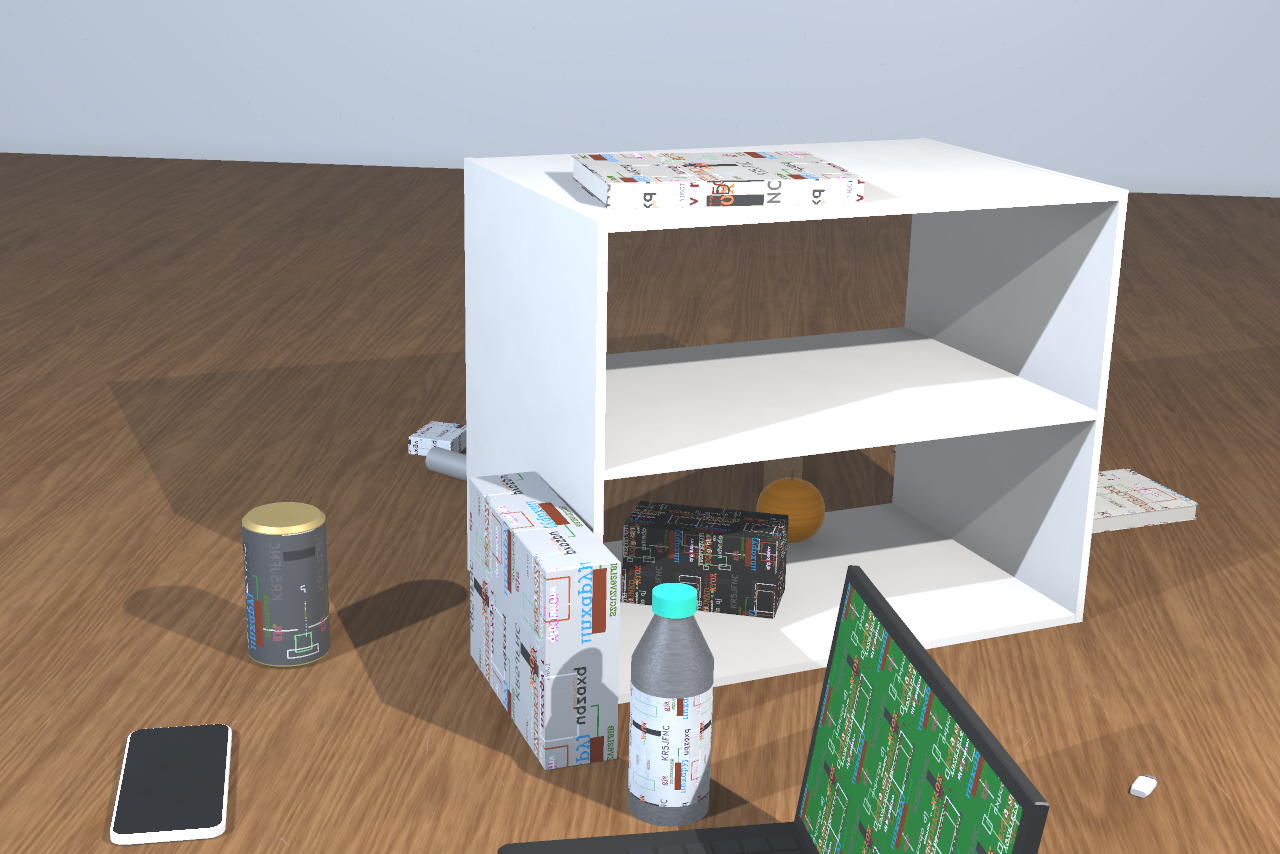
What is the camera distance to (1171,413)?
2133 mm

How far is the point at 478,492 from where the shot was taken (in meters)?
1.356

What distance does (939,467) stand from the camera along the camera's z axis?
1691 mm

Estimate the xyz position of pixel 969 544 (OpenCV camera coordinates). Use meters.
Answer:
(0.315, 0.112, 1.656)

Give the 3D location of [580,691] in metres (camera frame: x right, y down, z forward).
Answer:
(-0.042, 0.189, 1.236)

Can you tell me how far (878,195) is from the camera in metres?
1.357

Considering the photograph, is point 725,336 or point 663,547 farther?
point 725,336

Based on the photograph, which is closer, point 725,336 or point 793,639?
point 793,639

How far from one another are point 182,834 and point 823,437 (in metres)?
0.567

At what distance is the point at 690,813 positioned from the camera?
1176 millimetres

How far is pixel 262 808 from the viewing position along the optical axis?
118.6 cm

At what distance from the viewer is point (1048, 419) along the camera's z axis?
4.724ft

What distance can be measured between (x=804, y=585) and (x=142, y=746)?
60.4 centimetres

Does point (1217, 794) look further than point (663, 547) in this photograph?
No

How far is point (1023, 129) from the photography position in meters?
3.677

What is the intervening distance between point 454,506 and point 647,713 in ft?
2.124

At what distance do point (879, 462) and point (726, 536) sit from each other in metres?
0.491
